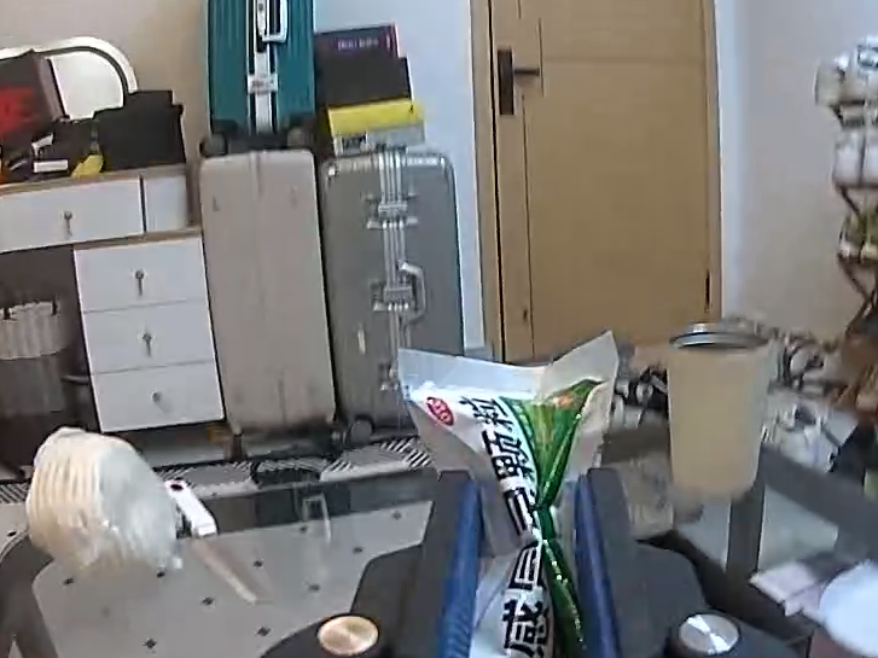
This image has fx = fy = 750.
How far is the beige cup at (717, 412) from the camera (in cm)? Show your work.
Actual size ~ 7.4 cm
Endpoints: (668, 412), (766, 412)
Size in pixels = 766 - 668 = 98 px
Depth = focal length * actual size / size in pixels = 750 * 7.4 / 98 = 56.6 cm
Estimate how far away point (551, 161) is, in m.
2.393
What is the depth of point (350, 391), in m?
1.803
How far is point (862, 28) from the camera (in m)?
1.931
